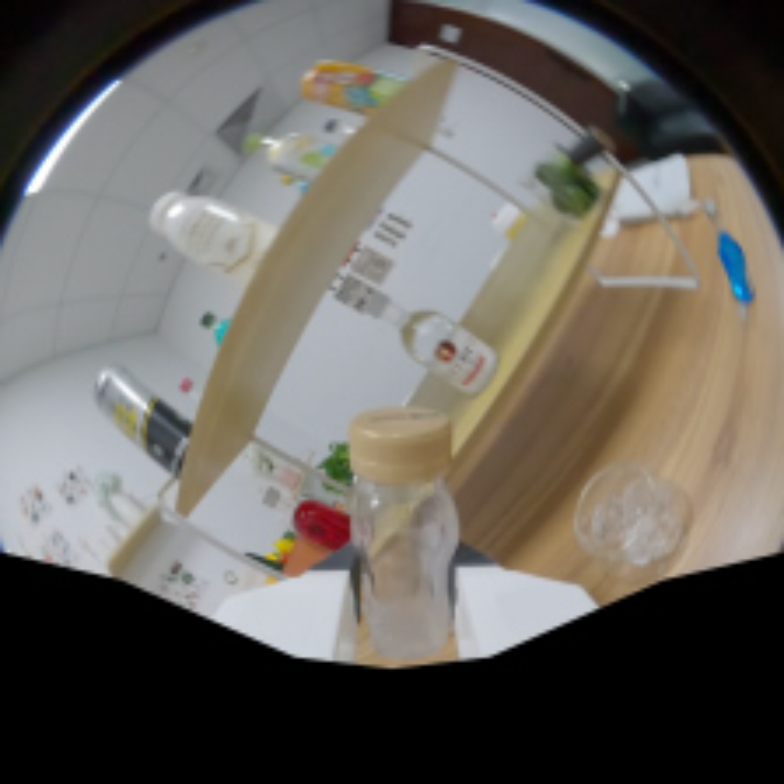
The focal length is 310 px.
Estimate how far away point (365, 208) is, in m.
0.265
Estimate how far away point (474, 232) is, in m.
1.830
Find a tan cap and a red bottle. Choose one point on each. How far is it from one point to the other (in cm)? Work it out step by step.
Tan cap: at (386, 446), depth: about 8.6 cm
Red bottle: at (313, 519), depth: about 23.7 cm
Offset across the image: about 11.2 cm
Depth offset = 23.7 - 8.6 = 15.1 cm
Distance = sqrt(offset across the image^2 + depth offset^2) = sqrt(11.2^2 + 15.1^2) = 18.8 cm
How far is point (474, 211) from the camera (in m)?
1.788
